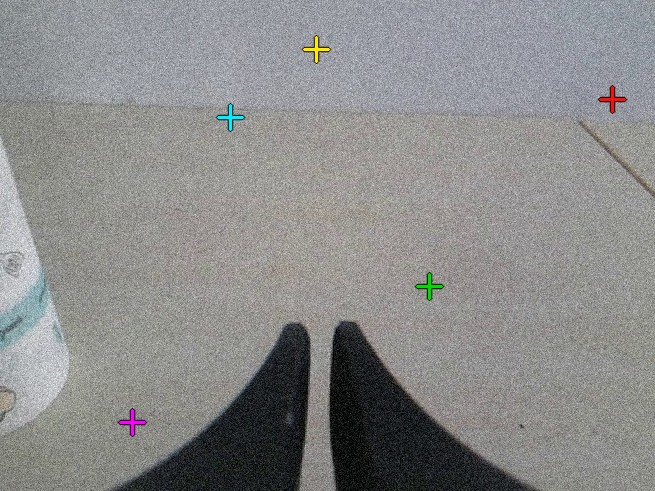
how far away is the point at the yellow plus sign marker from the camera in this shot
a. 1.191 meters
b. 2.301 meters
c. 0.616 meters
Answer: c. 0.616 meters
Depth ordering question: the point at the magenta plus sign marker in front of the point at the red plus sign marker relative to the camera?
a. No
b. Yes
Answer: b. Yes
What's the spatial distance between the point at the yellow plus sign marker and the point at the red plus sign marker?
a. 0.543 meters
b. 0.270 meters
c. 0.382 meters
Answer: c. 0.382 meters
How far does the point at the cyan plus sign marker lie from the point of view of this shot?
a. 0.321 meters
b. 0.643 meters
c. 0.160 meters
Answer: b. 0.643 meters
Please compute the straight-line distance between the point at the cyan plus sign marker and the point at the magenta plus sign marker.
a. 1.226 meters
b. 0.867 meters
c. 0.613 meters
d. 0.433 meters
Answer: d. 0.433 meters
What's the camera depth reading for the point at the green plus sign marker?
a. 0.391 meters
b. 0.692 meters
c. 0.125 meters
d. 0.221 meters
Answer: a. 0.391 meters
